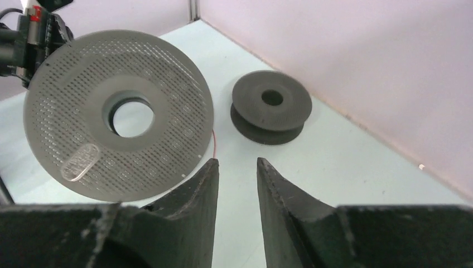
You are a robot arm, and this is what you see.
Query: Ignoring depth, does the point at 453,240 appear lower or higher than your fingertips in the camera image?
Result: lower
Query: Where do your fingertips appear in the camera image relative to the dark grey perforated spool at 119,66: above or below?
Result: below
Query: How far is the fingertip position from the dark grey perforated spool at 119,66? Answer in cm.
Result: 20.2
